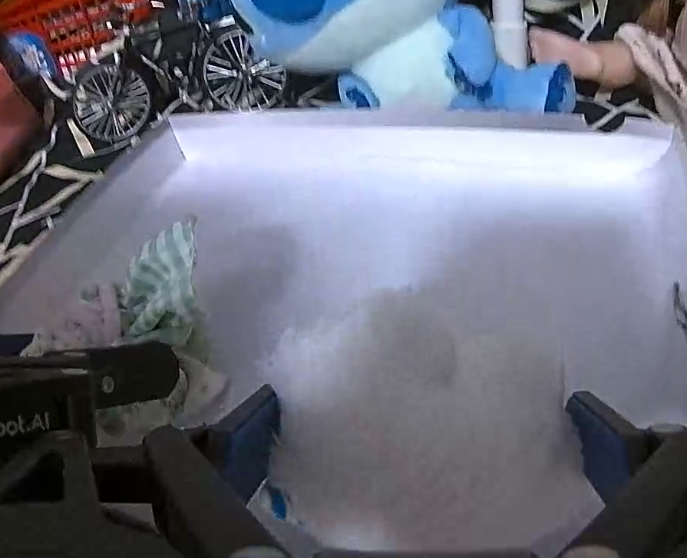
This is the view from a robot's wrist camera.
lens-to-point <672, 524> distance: 0.06 m
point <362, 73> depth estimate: 0.30 m
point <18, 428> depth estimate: 0.10 m
